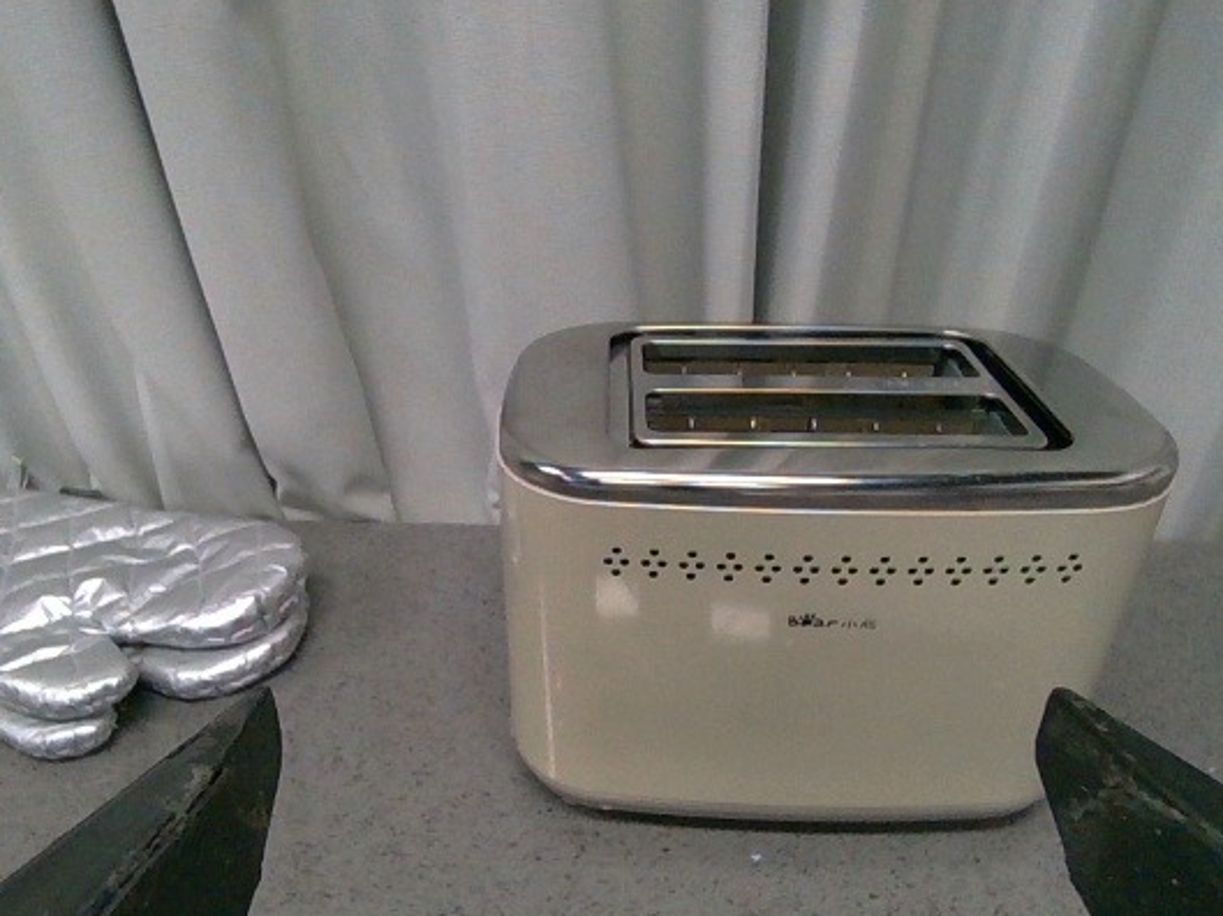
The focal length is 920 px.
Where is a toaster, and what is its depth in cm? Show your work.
Position in the image: (812, 563)
Endpoints: (505, 569), (1134, 577)
Size in the image = sqrt((1134 - 505)^2 + (577 - 569)^2) = 629 px
Physical size: about 23.0 cm
Distance from the camera = focal length * physical size / size in the image = 920 * 23.0 / 629 = 33.6 cm
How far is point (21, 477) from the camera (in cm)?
61.4
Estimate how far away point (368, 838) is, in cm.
39.8
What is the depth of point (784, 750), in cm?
36.9
